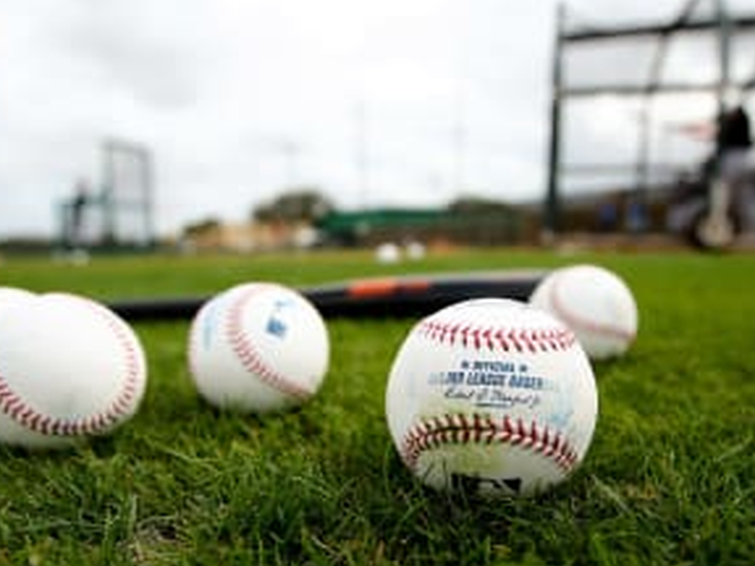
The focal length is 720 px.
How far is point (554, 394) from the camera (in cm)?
27.9
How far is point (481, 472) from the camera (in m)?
0.281
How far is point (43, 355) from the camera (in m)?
0.338
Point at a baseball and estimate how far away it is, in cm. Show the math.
Pixel: (491, 399)
Endpoints: (386, 386), (596, 412)
Span in pixels = √((596 − 386)² + (412 − 386)²) = 212 px
Actual span ≈ 8.2 cm
Depth = focal length × actual span ÷ span in pixels = 720 × 8.2 ÷ 212 = 27.8 cm
